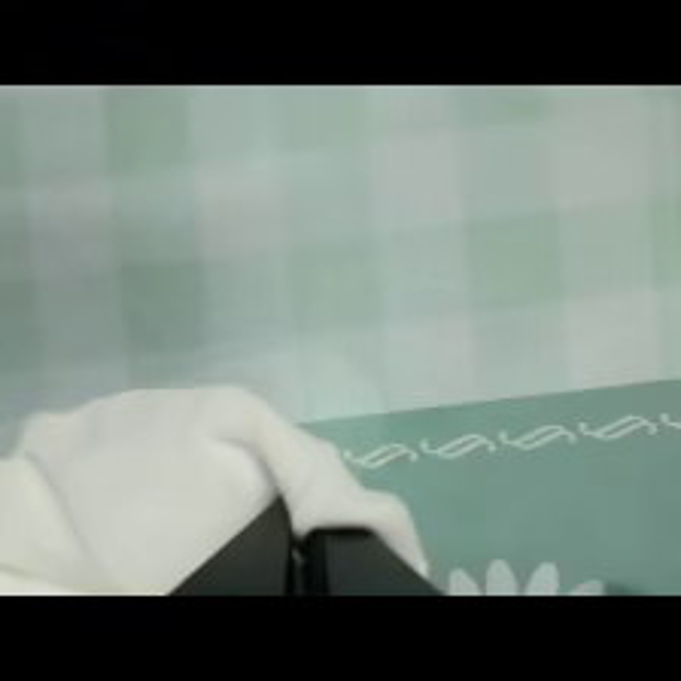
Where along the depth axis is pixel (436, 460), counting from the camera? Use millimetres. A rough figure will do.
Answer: 341 millimetres.
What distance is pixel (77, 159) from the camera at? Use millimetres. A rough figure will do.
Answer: 341 millimetres.
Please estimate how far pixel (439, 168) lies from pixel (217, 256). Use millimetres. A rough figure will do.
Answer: 115 millimetres.
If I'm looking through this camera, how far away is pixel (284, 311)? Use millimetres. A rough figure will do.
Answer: 340 millimetres.
